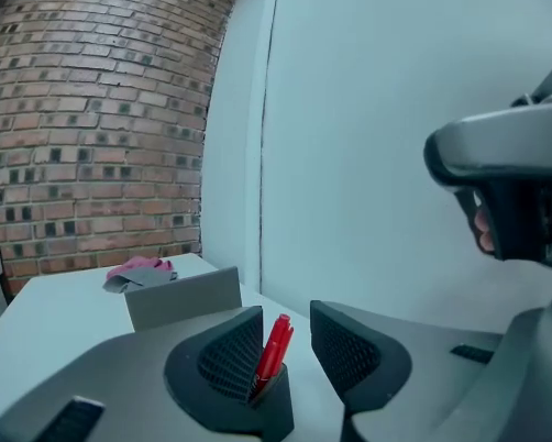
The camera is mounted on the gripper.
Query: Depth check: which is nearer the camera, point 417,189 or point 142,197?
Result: point 417,189
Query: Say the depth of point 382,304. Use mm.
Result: 222
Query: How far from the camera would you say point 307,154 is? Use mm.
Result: 315
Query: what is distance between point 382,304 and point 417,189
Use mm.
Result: 187
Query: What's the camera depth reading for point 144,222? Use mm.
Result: 555
